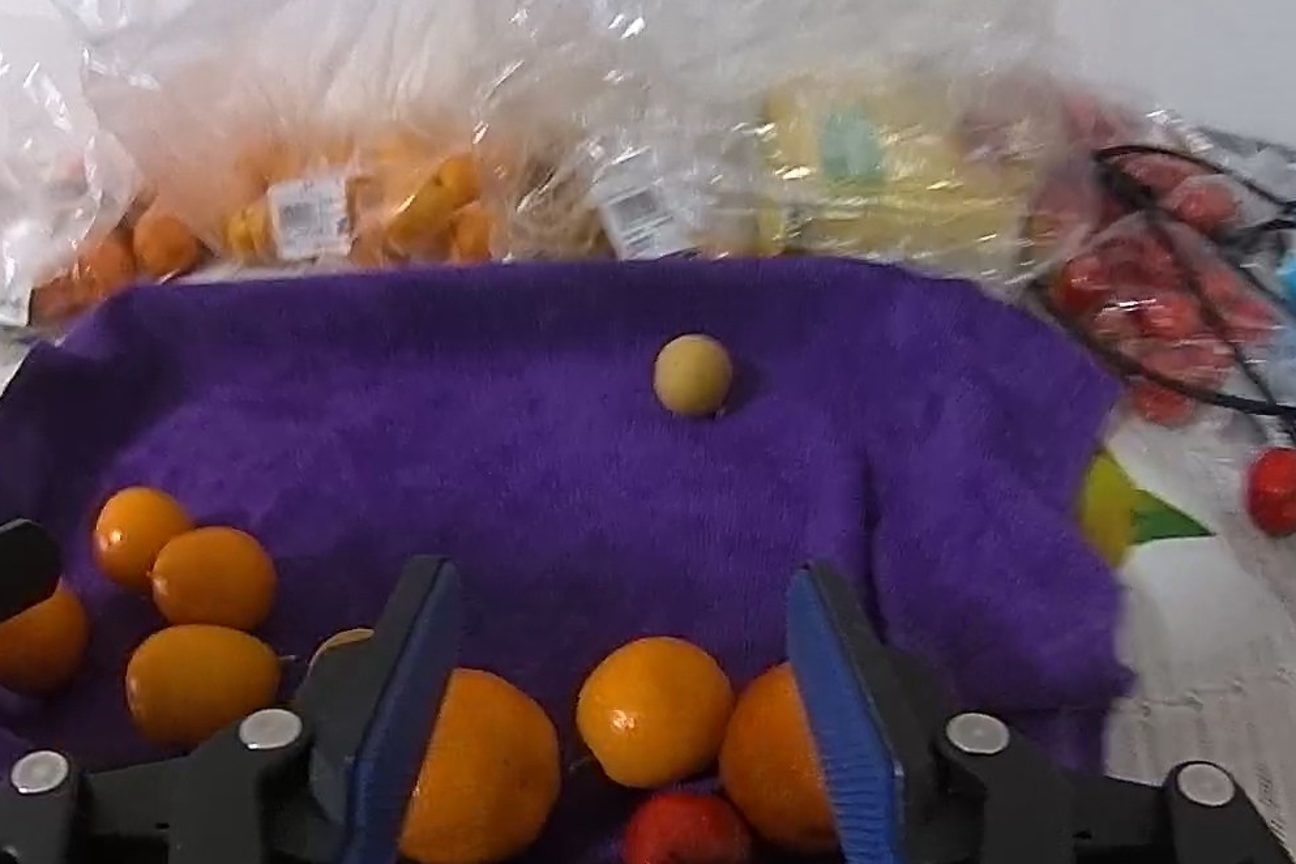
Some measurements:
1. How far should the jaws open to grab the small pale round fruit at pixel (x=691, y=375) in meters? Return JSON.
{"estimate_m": 0.025}
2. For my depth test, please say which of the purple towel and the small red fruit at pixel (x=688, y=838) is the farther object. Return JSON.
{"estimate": "purple towel"}
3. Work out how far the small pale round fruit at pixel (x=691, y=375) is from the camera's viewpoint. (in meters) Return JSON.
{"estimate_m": 0.247}
